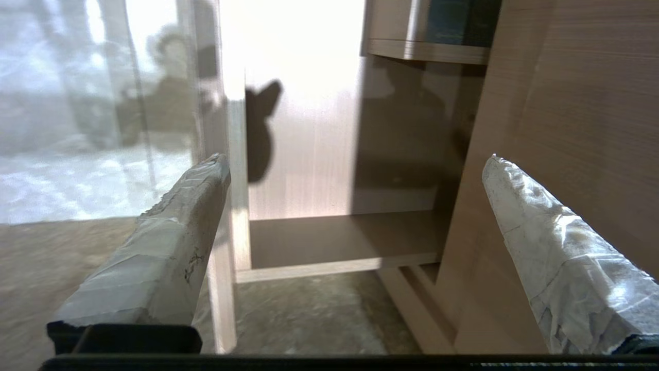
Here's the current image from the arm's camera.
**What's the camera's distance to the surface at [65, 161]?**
59.9 centimetres

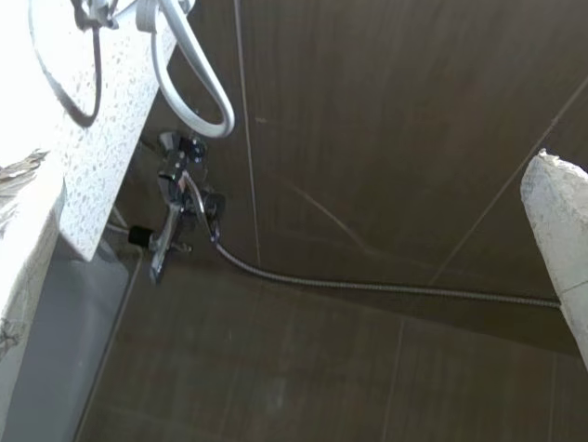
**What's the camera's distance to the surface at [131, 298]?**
116.3 centimetres

